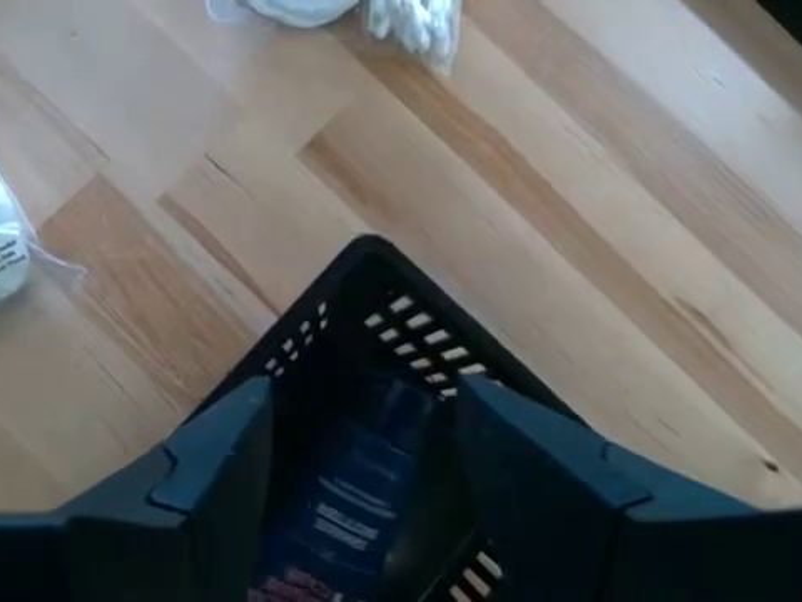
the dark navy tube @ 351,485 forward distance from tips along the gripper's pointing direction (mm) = 34
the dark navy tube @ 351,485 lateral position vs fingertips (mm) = 2 to the left
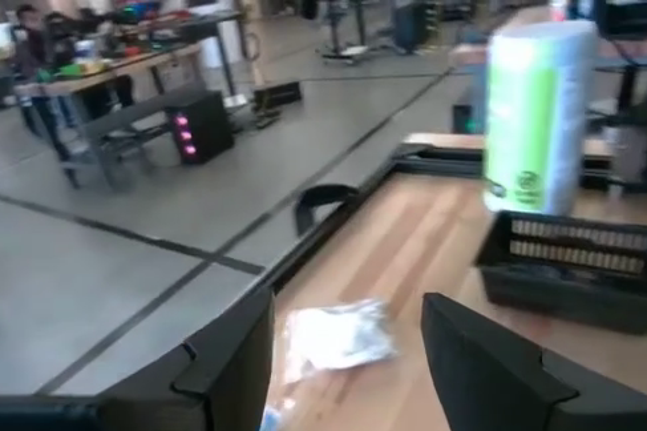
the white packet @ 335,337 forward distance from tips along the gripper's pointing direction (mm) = 254
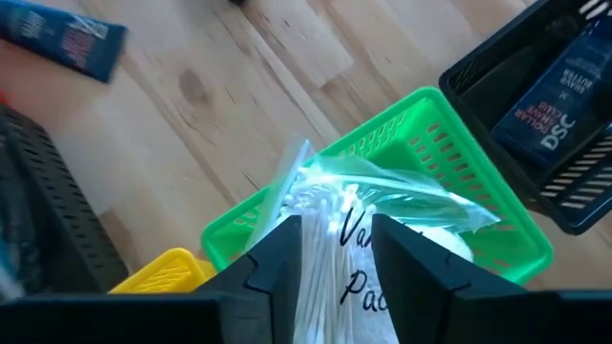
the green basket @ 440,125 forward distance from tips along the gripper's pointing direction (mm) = 78
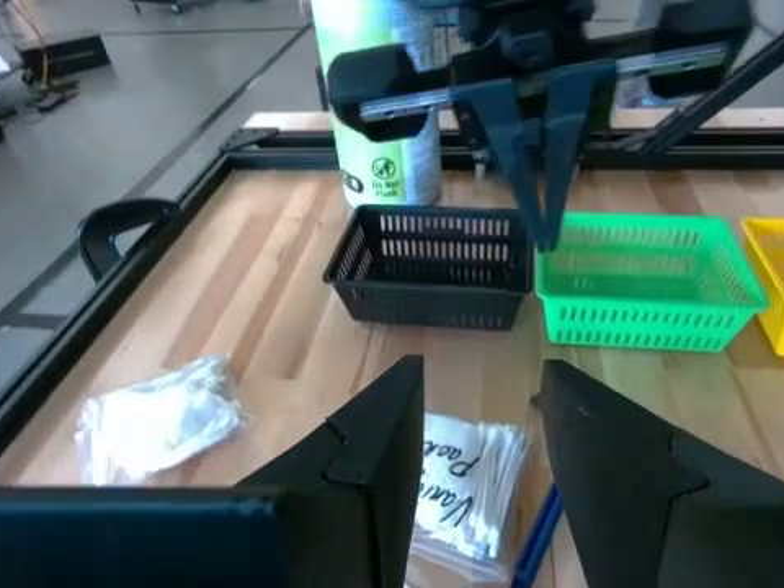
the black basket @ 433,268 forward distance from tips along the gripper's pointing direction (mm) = 386
